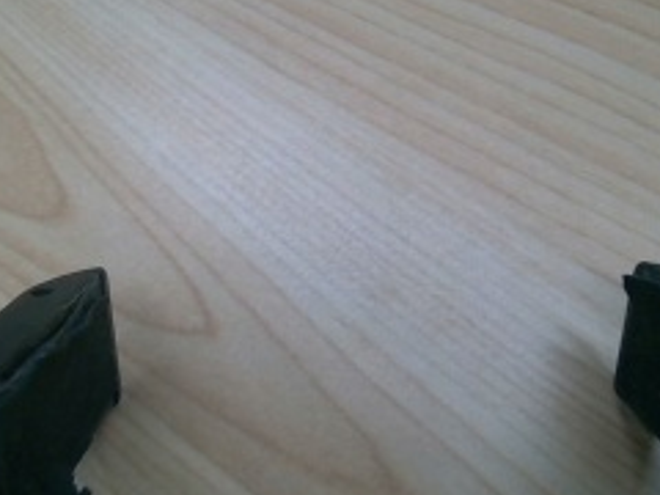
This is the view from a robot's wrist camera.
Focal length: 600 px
Q: Need the closer of the point at (320, 358) and the point at (136, 56) to the camera.
A: The point at (320, 358).
Q: Need the closer of the point at (268, 350) and the point at (430, 155) to the camera.
A: The point at (268, 350).
Q: Need the closer of the point at (592, 328) and the point at (658, 133) to the camera.
A: The point at (592, 328).
Q: What's the range from the camera to the point at (617, 207)?
A: 0.123 meters.
Q: Please give distance of the point at (320, 358) from the point at (592, 328).
A: 0.051 meters.
Q: How far do you reckon the point at (136, 56) is from the point at (658, 133)?
A: 0.119 meters.
